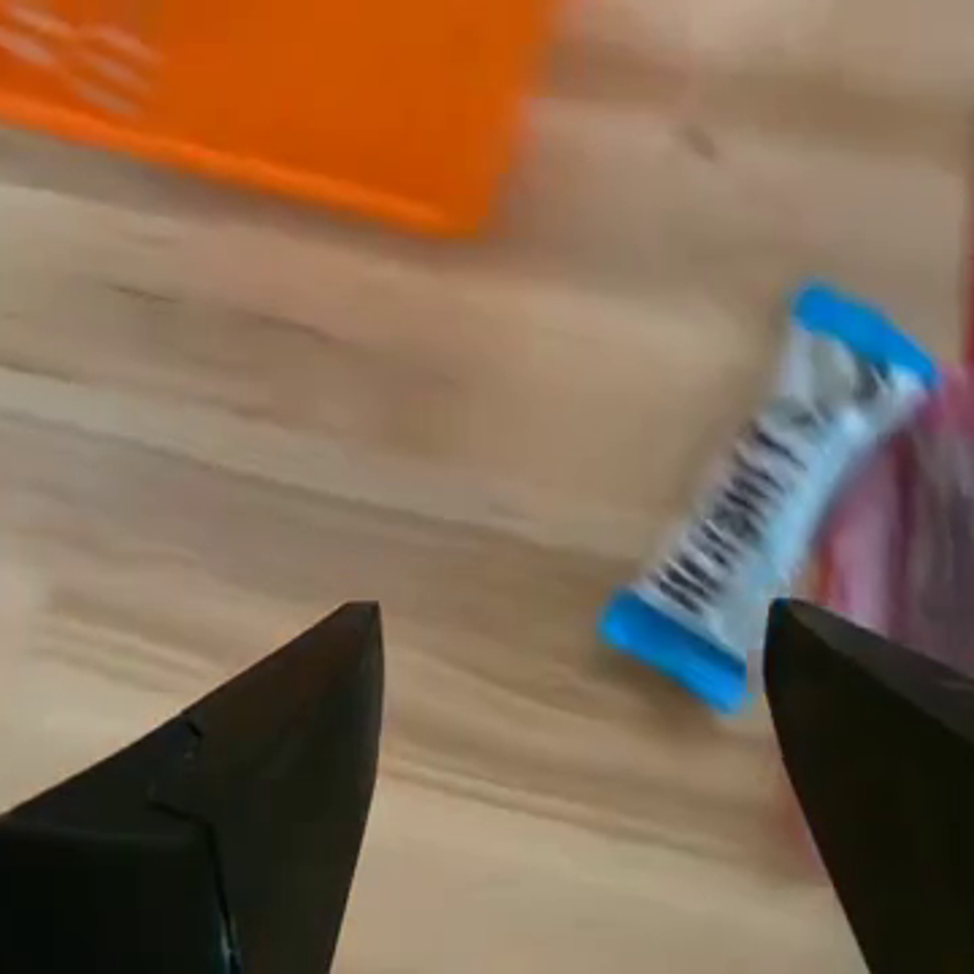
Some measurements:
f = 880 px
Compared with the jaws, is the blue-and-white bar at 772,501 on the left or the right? right
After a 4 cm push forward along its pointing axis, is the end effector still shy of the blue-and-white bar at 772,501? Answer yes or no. yes
